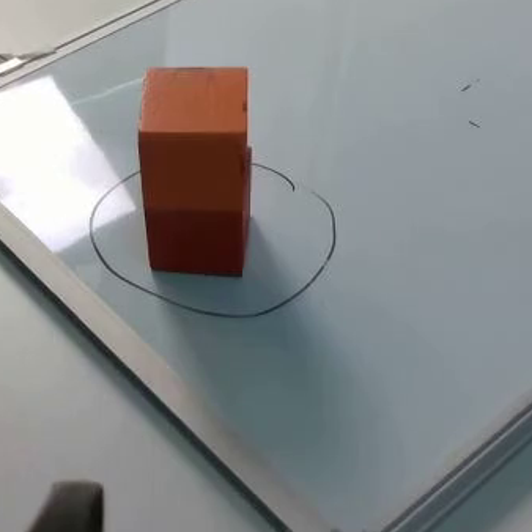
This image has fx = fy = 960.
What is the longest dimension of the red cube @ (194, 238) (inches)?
4.2 in
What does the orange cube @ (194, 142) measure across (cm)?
5.1 cm
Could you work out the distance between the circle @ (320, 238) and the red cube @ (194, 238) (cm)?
8.0 cm
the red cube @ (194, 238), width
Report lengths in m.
0.051 m
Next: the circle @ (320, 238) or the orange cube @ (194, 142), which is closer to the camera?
the orange cube
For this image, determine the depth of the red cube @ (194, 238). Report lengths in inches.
19.2 in
